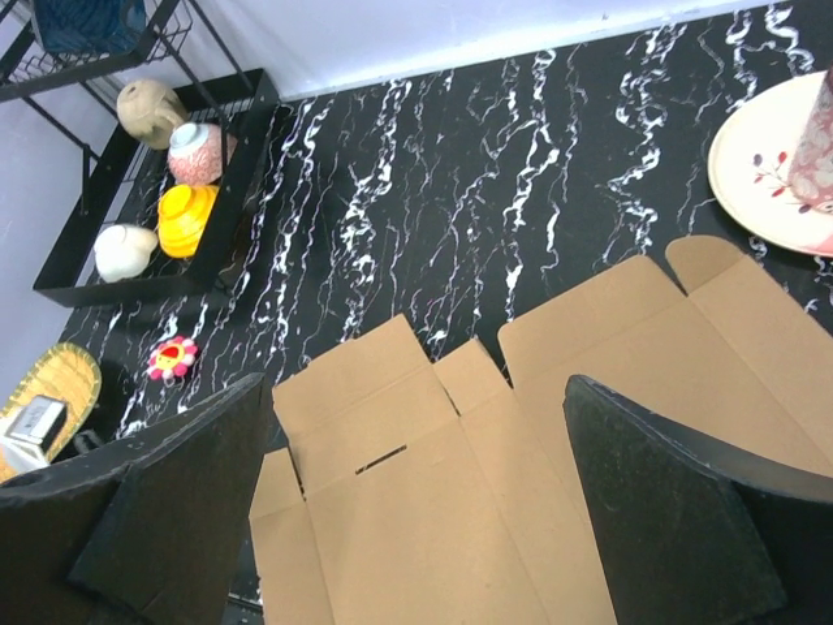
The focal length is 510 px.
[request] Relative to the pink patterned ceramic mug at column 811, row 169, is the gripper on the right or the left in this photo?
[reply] Left
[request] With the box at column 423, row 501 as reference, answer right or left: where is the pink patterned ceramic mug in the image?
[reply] Right
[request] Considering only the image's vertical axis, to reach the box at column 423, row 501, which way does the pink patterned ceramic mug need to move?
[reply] Down
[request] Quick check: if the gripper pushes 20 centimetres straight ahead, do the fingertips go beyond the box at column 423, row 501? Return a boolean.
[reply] True
